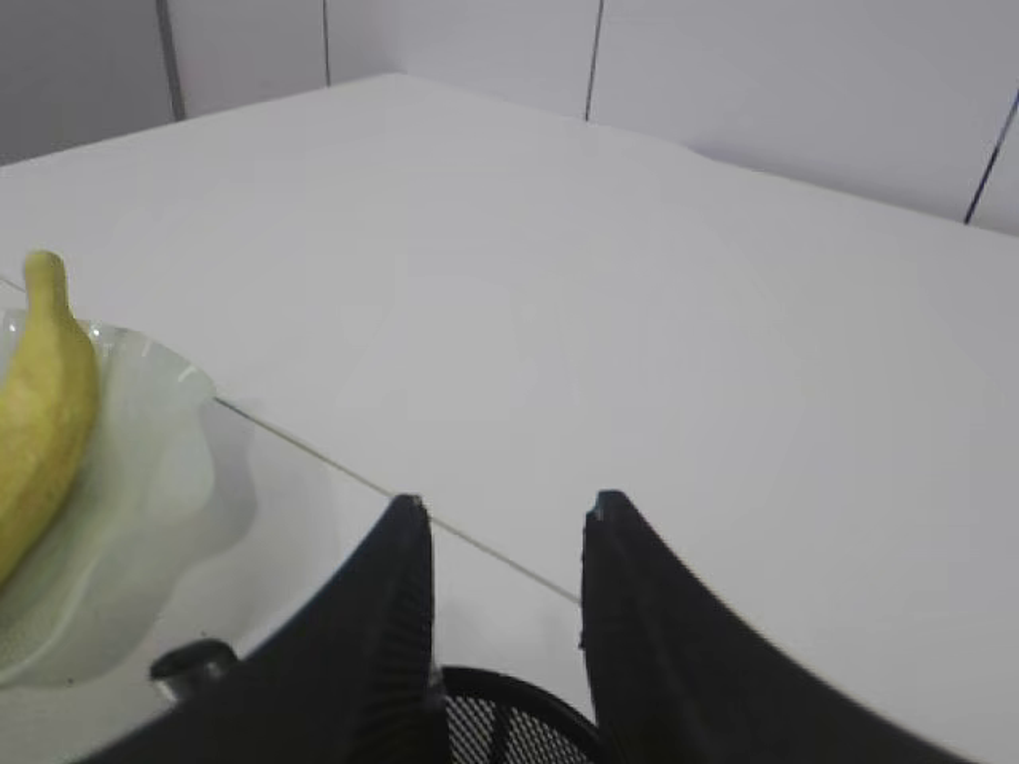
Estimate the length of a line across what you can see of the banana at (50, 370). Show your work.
Real size ≈ 11.8 cm
Edge pixels: (50, 252), (50, 524)
Size in the image = 524 − 252 = 272 px
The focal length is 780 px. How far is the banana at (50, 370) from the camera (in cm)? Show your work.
Distance from the camera = focal length × real size ÷ size in the image = 780 × 11.8 ÷ 272 = 33.8 cm
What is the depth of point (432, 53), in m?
1.025
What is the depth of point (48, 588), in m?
0.310
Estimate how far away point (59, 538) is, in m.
0.331
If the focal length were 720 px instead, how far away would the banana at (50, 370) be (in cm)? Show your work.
Distance from the camera = focal length × real size ÷ size in the image = 720 × 11.8 ÷ 272 = 31.2 cm
